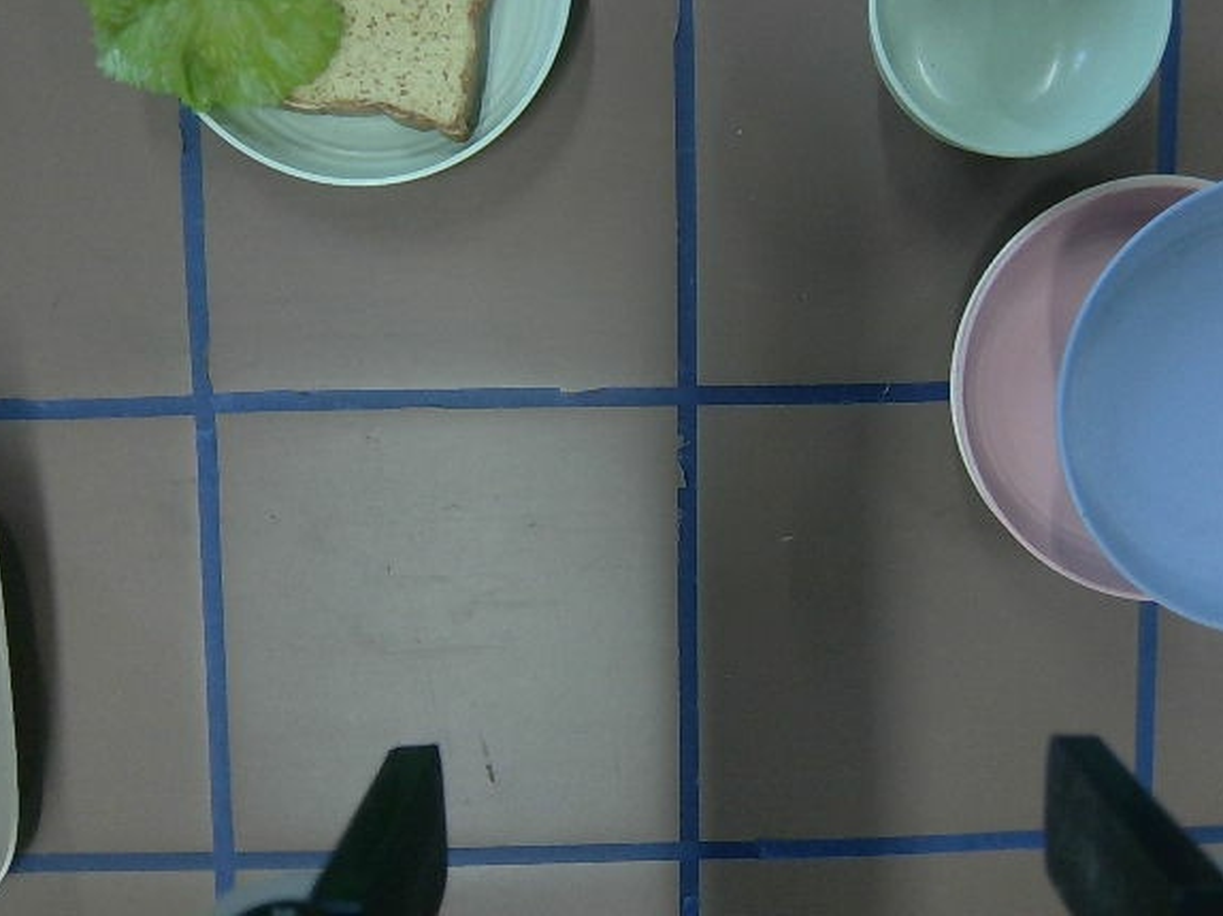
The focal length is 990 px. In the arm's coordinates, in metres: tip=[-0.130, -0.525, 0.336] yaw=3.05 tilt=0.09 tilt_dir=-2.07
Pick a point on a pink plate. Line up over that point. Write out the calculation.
Pink plate: pixel (1036, 282)
Going straight down, the gripper lands at: (669, 498)
Error right in the image ~ 0.184 m
Error up in the image ~ 0.106 m
Image right, in the arm's axes = (cos(yaw), sin(yaw)) = (cos(3.05), sin(3.05)) = (-0.996, 0.091)
Image up, in the arm's axes = (-sin(yaw), cos(yaw)) = (-0.091, -0.996)
Move = error right * image right + error up * image up = 0.184 * (-0.996, 0.091) + 0.106 * (-0.091, -0.996) = (-0.193, -0.089) m
New position = tip + move = (-0.130, -0.525) + (-0.193, -0.089) = (-0.323, -0.614) m
Length of the move = sqrt((-0.193)**2 + (-0.089)**2) = 0.213 m
Already lined up (within 0.02 m)? 0.213 >= 0.02, so no
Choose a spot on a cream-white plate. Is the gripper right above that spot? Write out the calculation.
Cream-white plate: pixel (331, 150)
Going straight down, the gripper lands at: (669, 498)
Error right in the image ~ -0.161 m
Error up in the image ~ 0.175 m
Image right, in the arm's axes = (cos(yaw), sin(yaw)) = (cos(3.05), sin(3.05)) = (-0.996, 0.091)
Image up, in the arm's axes = (-sin(yaw), cos(yaw)) = (-0.091, -0.996)
Move = error right * image right + error up * image up = -0.161 * (-0.996, 0.091) + 0.175 * (-0.091, -0.996) = (0.144, -0.189) m
New position = tip + move = (-0.130, -0.525) + (0.144, -0.189) = (0.014, -0.714) m
Length of the move = sqrt(0.144**2 + (-0.189)**2) = 0.238 m
Lined up (within 0.02 m)? 0.238 >= 0.02, so no
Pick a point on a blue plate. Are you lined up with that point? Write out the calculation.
Blue plate: pixel (1198, 382)
Going straight down, the gripper lands at: (669, 498)
Error right in the image ~ 0.269 m
Error up in the image ~ 0.055 m
Image right, in the arm's axes = (cos(yaw), sin(yaw)) = (cos(3.05), sin(3.05)) = (-0.996, 0.091)
Image up, in the arm's axes = (-sin(yaw), cos(yaw)) = (-0.091, -0.996)
Move = error right * image right + error up * image up = 0.269 * (-0.996, 0.091) + 0.055 * (-0.091, -0.996) = (-0.273, -0.030) m
New position = tip + move = (-0.130, -0.525) + (-0.273, -0.030) = (-0.403, -0.555) m
Length of the move = sqrt((-0.273)**2 + (-0.030)**2) = 0.275 m
Lined up (within 0.02 m)? 0.275 >= 0.02, so no
